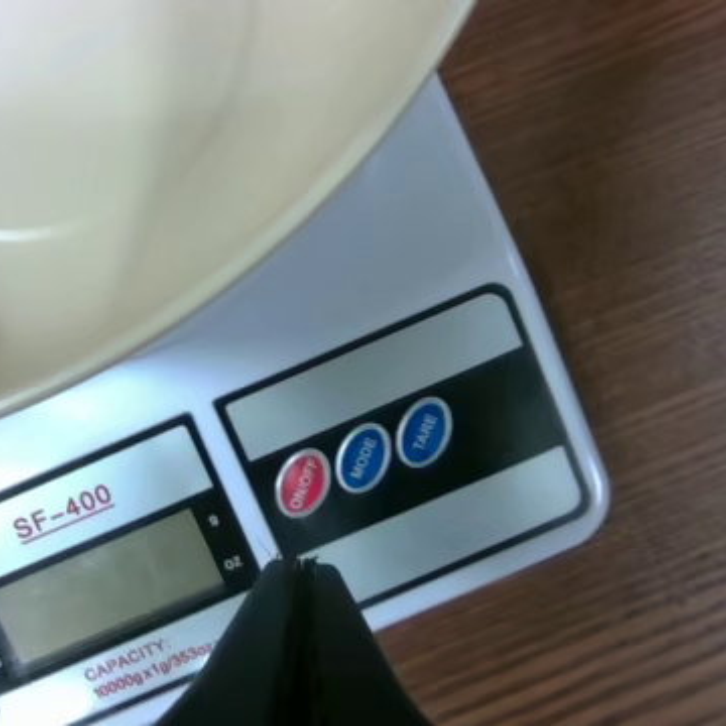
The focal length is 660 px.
Estimate the red button at (303,485)'s real width, not how big it looks in the image. [m] Answer: Around 0.015m
Camera distance of the scale at (470,224) in m? Answer: Around 0.141m
Q: distance between the scale at (470,224) and the red button at (303,485) in m? Answer: Around 0.067m
